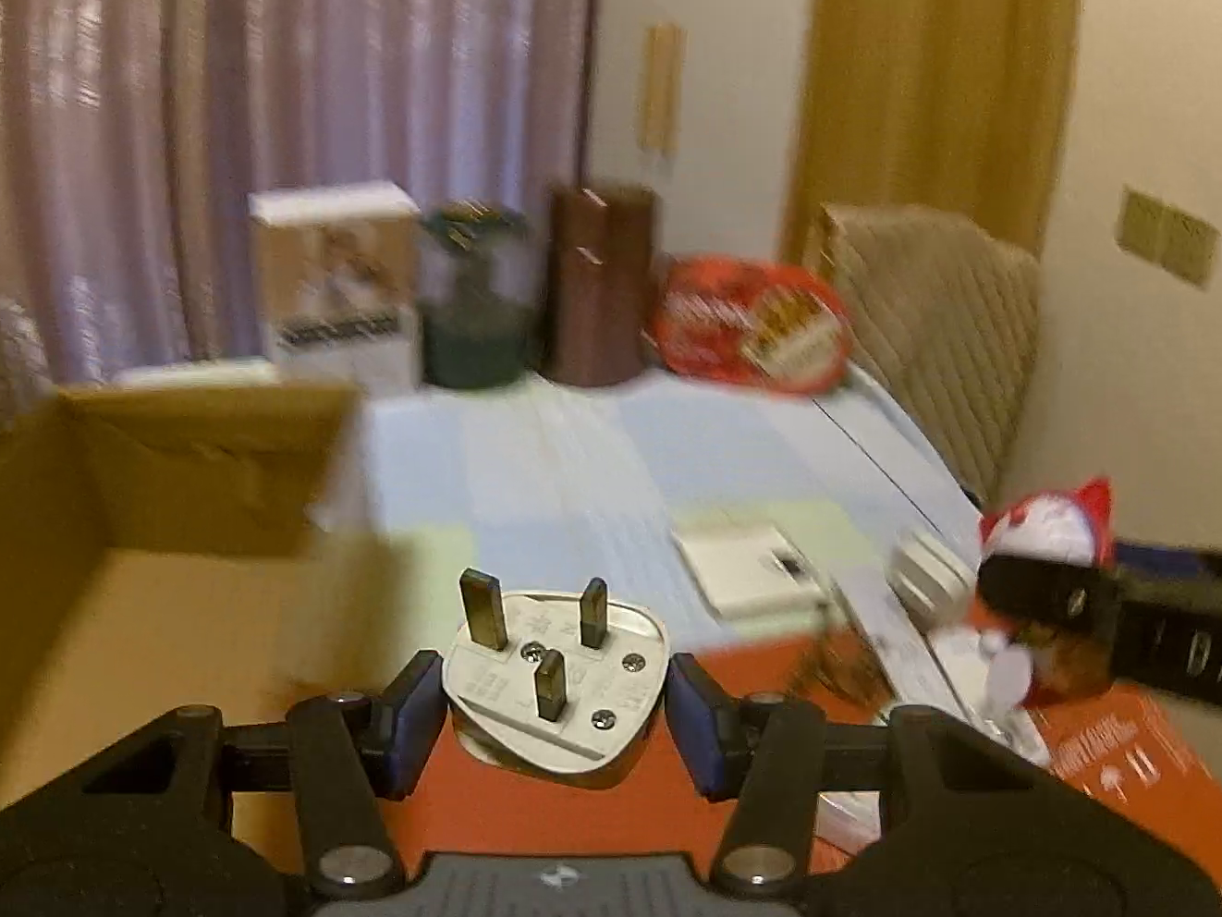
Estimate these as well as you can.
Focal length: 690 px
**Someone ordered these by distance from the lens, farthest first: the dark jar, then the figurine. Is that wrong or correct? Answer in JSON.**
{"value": "correct"}

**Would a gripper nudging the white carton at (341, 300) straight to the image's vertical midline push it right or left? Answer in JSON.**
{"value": "right"}

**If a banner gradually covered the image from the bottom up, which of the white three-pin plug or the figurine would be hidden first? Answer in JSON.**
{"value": "the white three-pin plug"}

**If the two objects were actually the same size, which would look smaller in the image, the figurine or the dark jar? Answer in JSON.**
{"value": "the dark jar"}

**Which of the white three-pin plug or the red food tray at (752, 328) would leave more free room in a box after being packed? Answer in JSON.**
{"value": "the white three-pin plug"}

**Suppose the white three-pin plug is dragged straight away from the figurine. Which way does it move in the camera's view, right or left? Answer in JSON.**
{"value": "left"}

